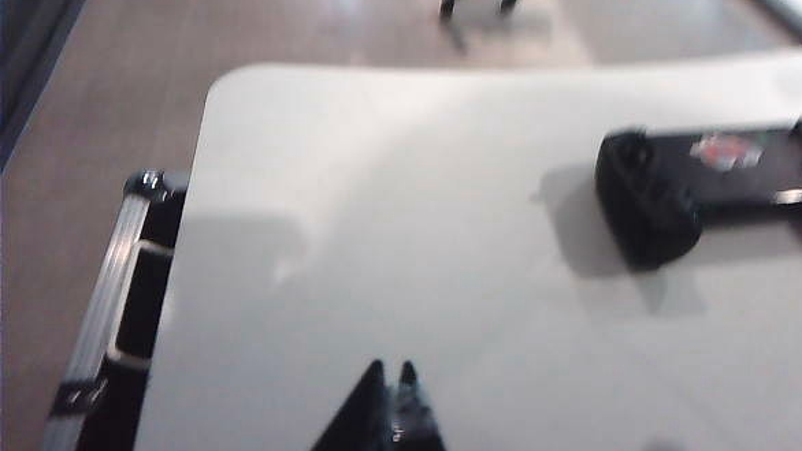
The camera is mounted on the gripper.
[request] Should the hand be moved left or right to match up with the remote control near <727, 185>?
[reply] Right, I think.
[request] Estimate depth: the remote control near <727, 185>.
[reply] Close to 44.8cm.
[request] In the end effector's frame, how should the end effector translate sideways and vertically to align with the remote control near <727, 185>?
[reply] You'd move 20.5cm right and 16.8cm down.
